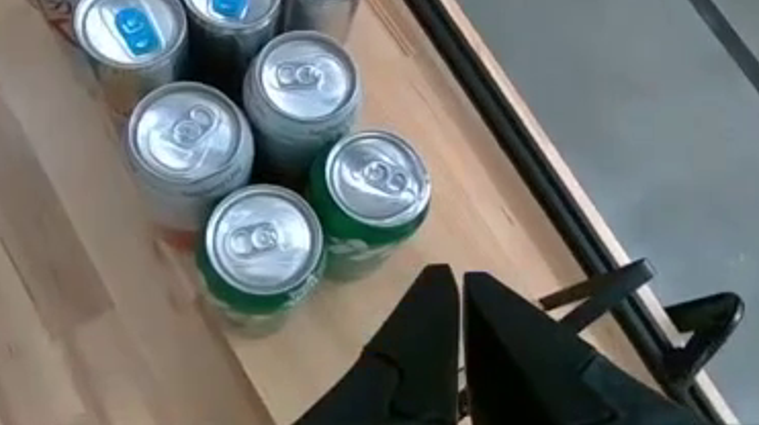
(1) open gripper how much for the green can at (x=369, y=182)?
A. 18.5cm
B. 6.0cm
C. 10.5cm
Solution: B.
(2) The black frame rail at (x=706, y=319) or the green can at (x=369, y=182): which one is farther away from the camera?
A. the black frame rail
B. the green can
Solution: A.
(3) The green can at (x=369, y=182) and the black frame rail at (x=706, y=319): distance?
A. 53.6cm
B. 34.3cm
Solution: B.
